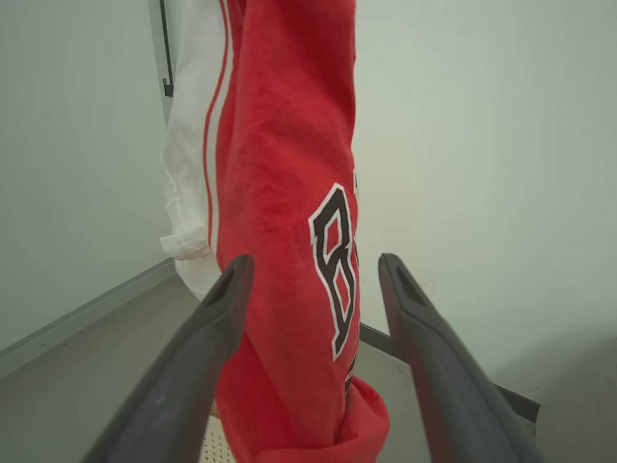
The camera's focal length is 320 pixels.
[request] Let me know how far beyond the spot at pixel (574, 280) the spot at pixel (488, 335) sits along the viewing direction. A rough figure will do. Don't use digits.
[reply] Eleven centimetres
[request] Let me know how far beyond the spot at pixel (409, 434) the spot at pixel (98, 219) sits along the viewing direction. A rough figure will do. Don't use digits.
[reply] Fourteen centimetres
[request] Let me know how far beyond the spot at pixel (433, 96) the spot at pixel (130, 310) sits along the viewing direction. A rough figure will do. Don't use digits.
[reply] Thirty-three centimetres
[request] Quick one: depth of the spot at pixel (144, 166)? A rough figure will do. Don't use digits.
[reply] Seventy-five centimetres
